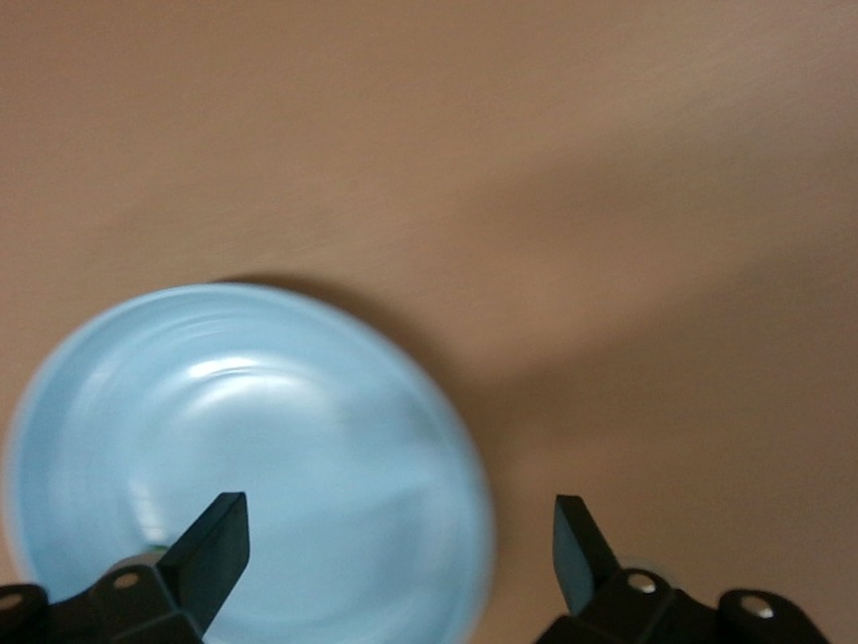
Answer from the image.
Query: left or right to line up w/ the blue plate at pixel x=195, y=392? Use a full sentence.
Result: Relative to the gripper, the blue plate is on the left.
Query: How far in front of the end effector tip, along its axis, is the blue plate? Use a full sentence.
Result: The fingertips would draw even with the blue plate after a forward move of 5.9 cm.
Query: How far above or below the gripper's pointing line does the blue plate sit in the in-hand camera? Use a full sentence.
Result: According to the wrist camera, the blue plate sits relative to the claw's center line at 3.0 cm up.
